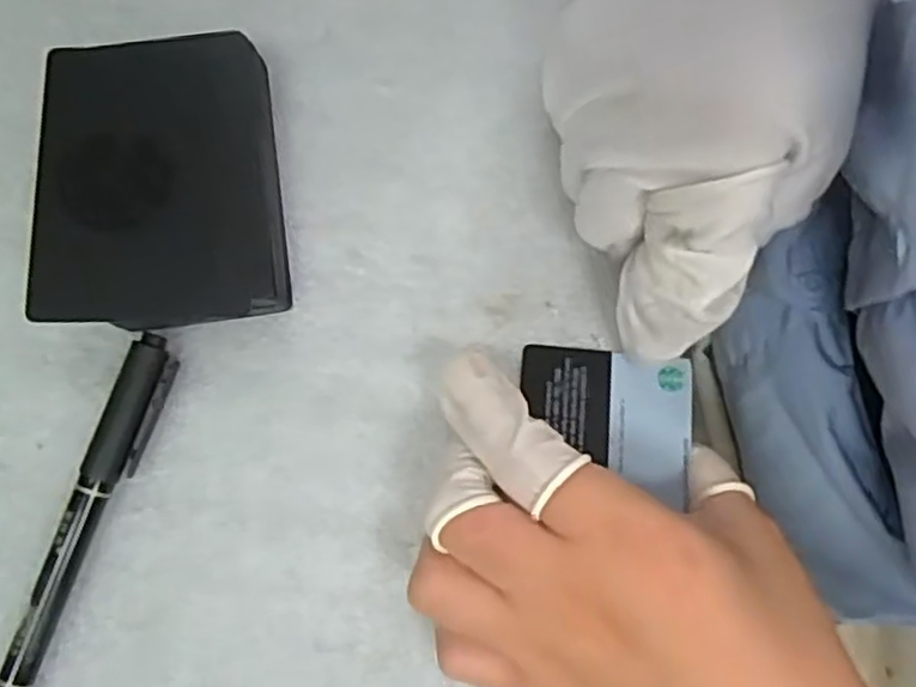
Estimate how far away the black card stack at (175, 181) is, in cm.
24.5
